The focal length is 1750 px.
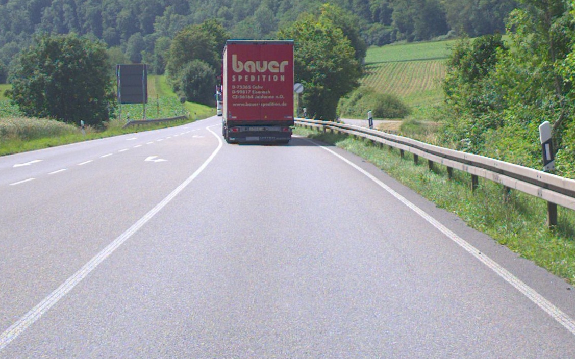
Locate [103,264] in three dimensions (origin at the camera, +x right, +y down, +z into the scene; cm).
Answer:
(-175, 81, 1667)

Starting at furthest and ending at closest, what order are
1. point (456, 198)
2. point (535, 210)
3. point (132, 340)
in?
point (456, 198) > point (535, 210) > point (132, 340)

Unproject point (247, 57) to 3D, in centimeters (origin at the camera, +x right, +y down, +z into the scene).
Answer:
(-150, -450, 6485)

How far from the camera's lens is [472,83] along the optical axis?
203 feet

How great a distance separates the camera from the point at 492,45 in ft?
200

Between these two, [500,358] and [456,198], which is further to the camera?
[456,198]

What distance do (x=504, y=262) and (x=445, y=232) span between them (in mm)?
3792

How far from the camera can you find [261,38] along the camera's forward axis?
65.0m

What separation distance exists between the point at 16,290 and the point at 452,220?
985cm

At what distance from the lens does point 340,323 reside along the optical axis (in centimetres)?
1235

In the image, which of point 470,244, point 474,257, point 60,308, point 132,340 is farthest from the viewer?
point 470,244

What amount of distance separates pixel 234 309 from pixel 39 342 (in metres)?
2.16

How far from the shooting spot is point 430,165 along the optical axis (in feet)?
127

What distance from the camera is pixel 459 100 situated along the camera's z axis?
207 ft

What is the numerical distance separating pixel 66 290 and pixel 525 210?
363 inches

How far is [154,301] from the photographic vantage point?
13.6 meters

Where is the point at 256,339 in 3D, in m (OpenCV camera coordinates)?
(-0.20, 1.03, 11.42)

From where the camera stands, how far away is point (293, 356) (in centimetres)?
1071

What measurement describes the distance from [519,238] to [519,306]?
5.99 meters

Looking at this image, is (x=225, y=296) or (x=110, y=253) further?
(x=110, y=253)

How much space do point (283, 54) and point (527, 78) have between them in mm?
16867

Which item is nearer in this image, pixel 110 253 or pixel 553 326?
pixel 553 326

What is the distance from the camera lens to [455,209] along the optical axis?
25.6 m
